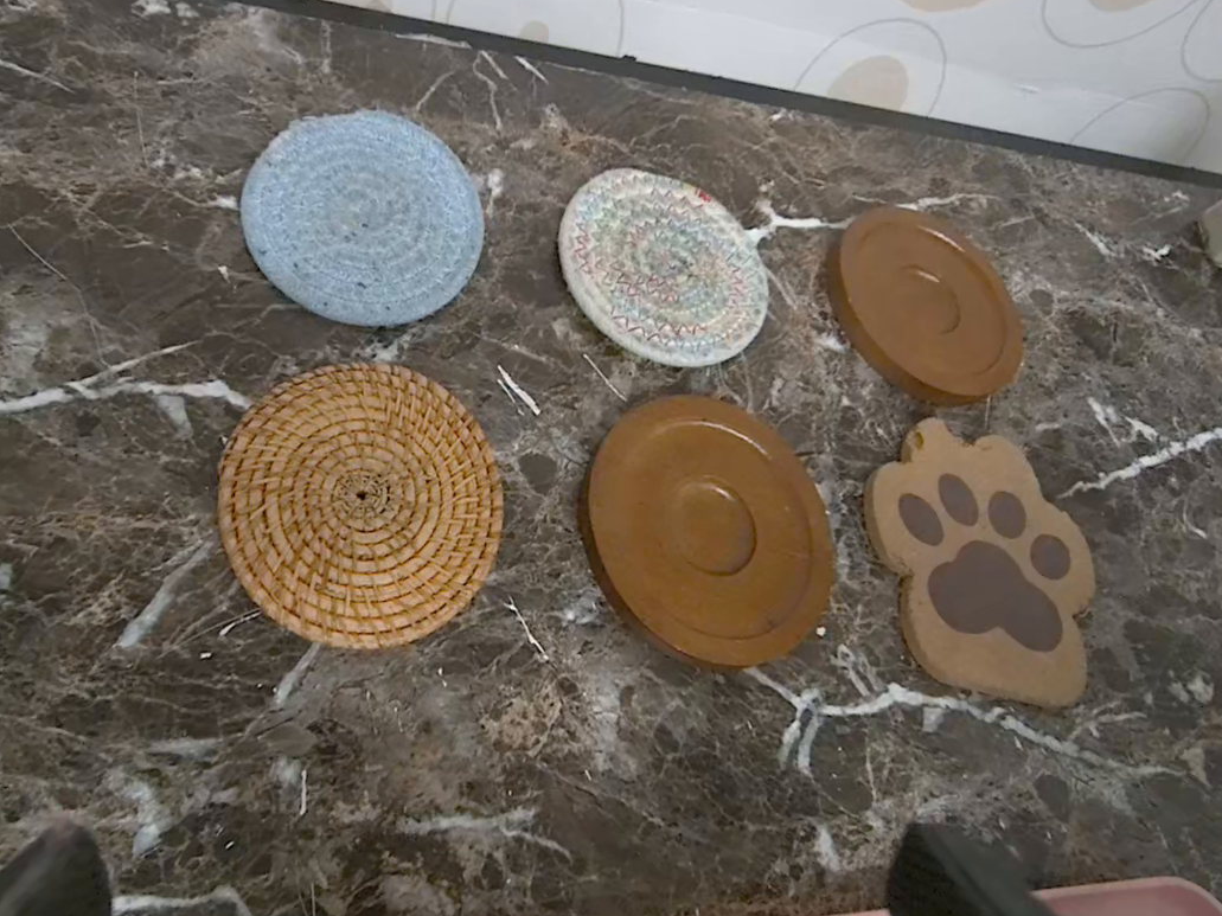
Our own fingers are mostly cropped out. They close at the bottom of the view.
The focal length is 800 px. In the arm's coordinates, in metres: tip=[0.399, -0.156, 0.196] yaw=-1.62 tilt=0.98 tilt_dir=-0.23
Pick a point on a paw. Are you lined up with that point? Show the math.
Paw: at (980, 558)
Spot straight below the gripper: (339, 887)
Offset right in the image ≈ 0.276 m
Offset up in the image ≈ 0.118 m
Image right, in the arm's axes = (cos(yaw), sin(yaw)) = (cos(-1.62), sin(-1.62)) = (-0.049, -0.999)
Image up, in the arm's axes = (-sin(yaw), cos(yaw)) = (0.999, -0.049)
Move = offset right × image right + offset up × image up = 0.276 × (-0.049, -0.999) + 0.118 × (0.999, -0.049) = (0.104, -0.282) m
Goal = tip + move = (0.399, -0.156) + (0.104, -0.282) = (0.503, -0.438) m
Length of the move = √(0.104² + (-0.282)²) = 0.301 m
Lined up (within 0.02 m)? 0.301 ≥ 0.02, so no
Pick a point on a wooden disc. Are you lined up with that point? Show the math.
Wooden disc: at (927, 303)
Spot straight below the gripper: (339, 887)
Offset right in the image ≈ 0.282 m
Offset up in the image ≈ 0.247 m
Image right, in the arm's axes = (cos(yaw), sin(yaw)) = (cos(-1.62), sin(-1.62)) = (-0.049, -0.999)
Image up, in the arm's axes = (-sin(yaw), cos(yaw)) = (0.999, -0.049)
Move = offset right × image right + offset up × image up = 0.282 × (-0.049, -0.999) + 0.247 × (0.999, -0.049) = (0.233, -0.294) m
Goal = tip + move = (0.399, -0.156) + (0.233, -0.294) = (0.632, -0.450) m
Length of the move = √(0.233² + (-0.294)²) = 0.375 m
Lined up (within 0.02 m)? 0.375 ≥ 0.02, so no
